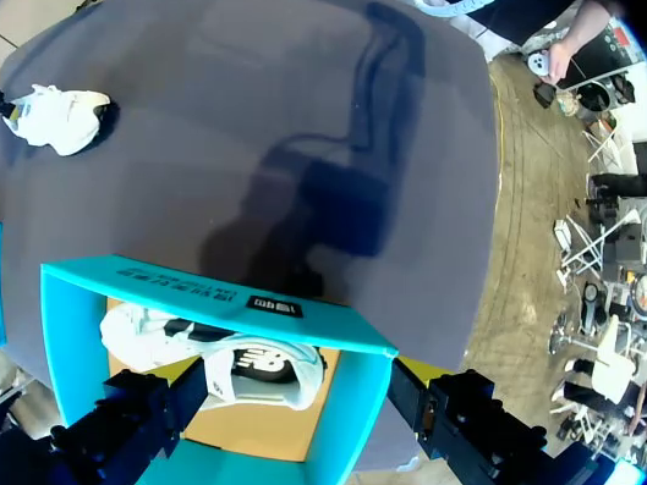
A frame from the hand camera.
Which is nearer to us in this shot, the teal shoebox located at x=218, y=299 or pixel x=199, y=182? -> the teal shoebox located at x=218, y=299
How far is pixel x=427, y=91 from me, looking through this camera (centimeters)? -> about 36.7 cm
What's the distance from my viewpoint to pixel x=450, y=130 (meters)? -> about 0.373 m
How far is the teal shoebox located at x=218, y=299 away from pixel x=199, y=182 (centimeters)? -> about 17.0 cm
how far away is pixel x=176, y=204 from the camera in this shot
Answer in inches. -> about 11.9 in
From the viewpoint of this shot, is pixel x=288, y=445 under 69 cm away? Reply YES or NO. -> YES
